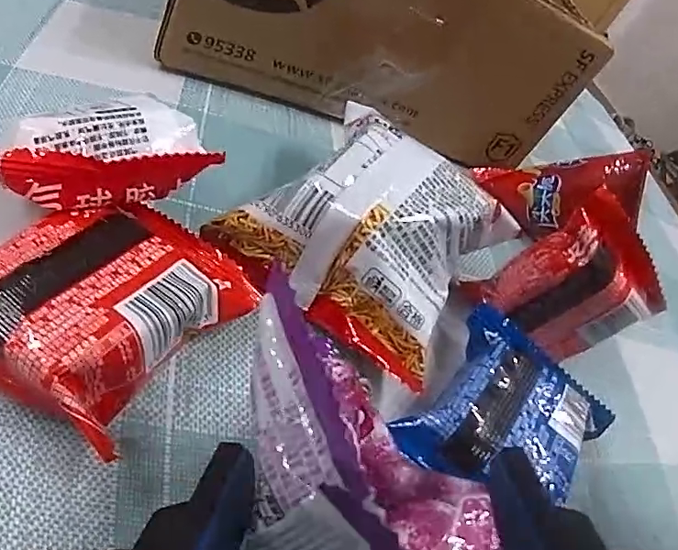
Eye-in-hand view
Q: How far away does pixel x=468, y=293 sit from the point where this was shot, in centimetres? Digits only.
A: 25.7
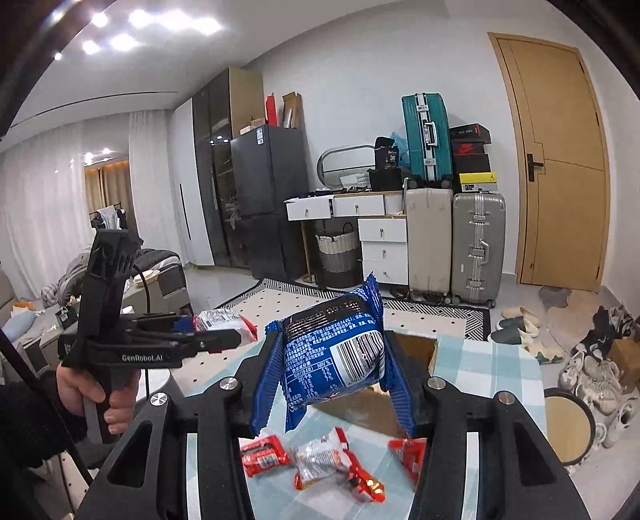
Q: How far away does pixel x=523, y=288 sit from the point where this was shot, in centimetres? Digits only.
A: 162.6
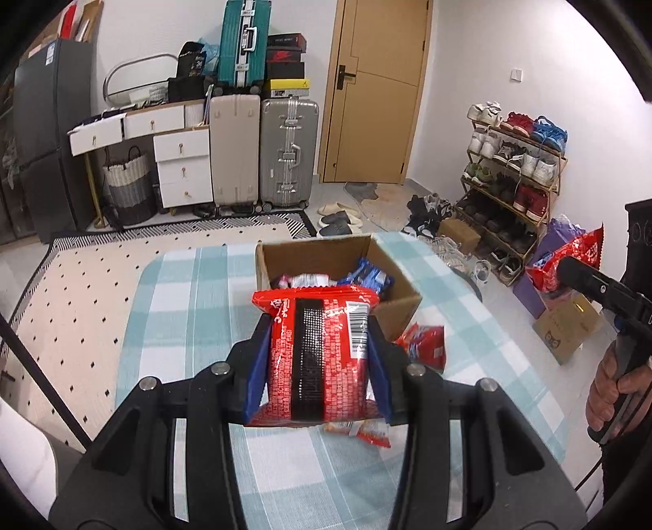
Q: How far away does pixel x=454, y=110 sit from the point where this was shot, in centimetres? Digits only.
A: 225.2
